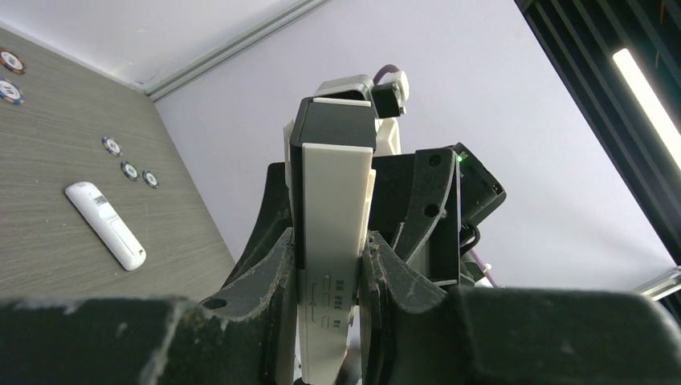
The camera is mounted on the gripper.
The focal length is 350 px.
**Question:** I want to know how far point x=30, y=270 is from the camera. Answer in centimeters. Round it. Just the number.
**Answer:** 37

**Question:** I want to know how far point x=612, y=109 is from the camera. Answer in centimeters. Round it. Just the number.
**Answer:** 228

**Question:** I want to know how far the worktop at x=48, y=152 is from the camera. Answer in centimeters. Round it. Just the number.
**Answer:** 48

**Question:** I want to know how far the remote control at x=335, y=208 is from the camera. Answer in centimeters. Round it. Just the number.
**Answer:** 10

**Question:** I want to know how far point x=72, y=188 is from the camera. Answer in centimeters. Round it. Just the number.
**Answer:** 47

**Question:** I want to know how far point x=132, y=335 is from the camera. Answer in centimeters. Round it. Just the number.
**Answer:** 3

